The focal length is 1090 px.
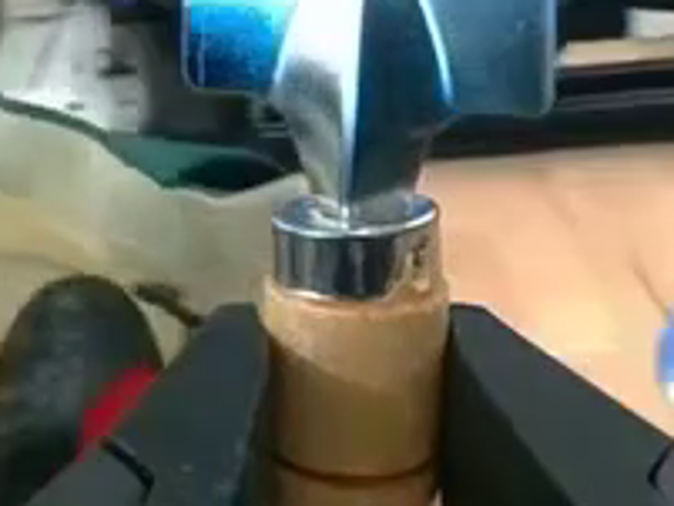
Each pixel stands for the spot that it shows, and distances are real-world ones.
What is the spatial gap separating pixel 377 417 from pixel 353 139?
0.023m

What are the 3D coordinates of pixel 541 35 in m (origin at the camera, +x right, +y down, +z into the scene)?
(0.017, -0.018, 0.091)

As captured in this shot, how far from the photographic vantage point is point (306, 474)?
9.5 centimetres

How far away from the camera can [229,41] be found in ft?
0.309

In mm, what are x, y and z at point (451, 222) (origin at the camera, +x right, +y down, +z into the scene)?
(48, -14, 477)

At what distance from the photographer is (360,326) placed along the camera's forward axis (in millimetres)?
91

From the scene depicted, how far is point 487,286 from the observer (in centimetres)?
42.8

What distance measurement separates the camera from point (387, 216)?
93 millimetres

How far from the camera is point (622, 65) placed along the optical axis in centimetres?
59.6

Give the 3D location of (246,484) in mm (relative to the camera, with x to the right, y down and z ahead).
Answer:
(-6, 15, 70)

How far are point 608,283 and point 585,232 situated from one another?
1.71 inches

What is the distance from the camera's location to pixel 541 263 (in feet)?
1.448

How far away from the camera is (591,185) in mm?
504

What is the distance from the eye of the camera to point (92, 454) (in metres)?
0.073
